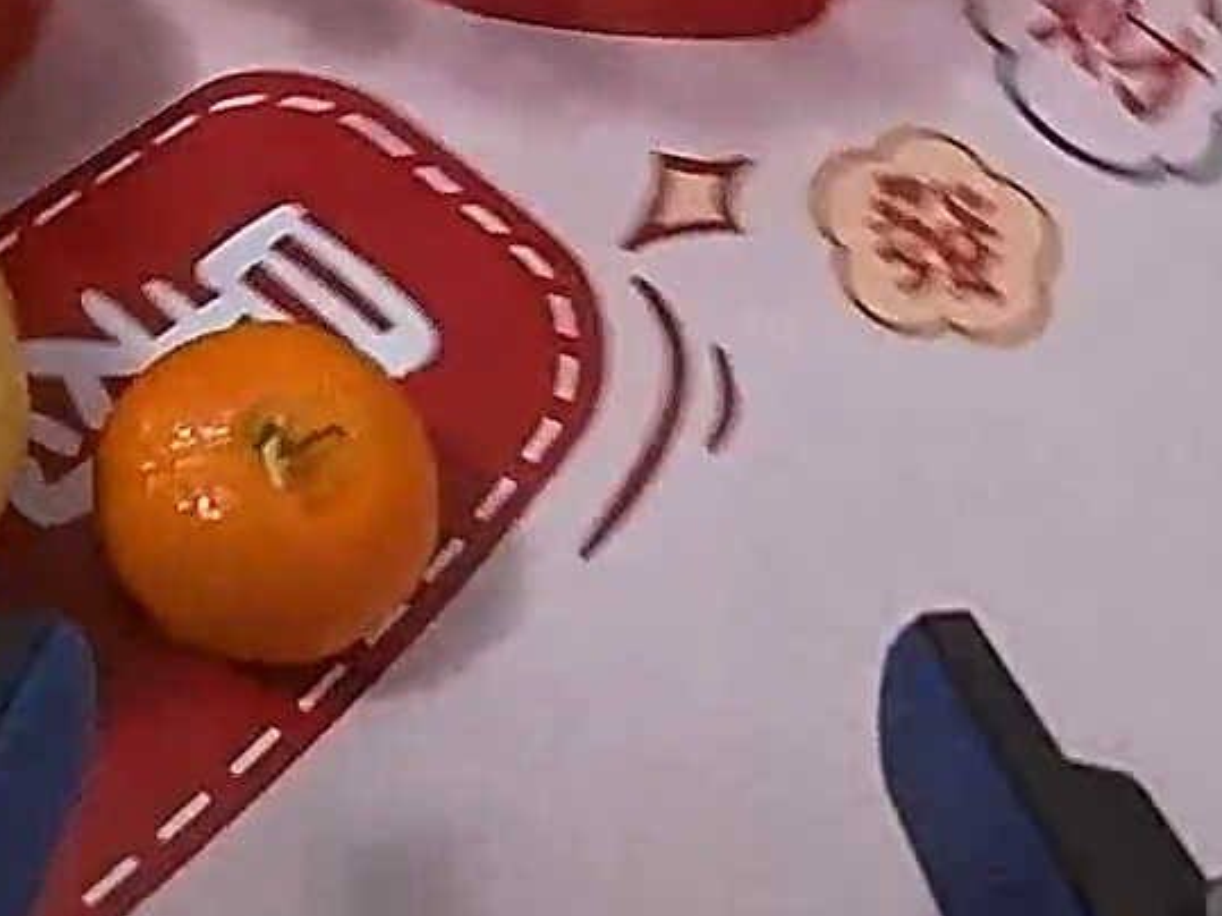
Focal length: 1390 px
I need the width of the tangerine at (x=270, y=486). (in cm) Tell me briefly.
The tangerine at (x=270, y=486) is roughly 4.3 cm across.
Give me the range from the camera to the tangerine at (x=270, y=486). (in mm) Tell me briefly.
The distance from the camera to the tangerine at (x=270, y=486) is 162 mm.
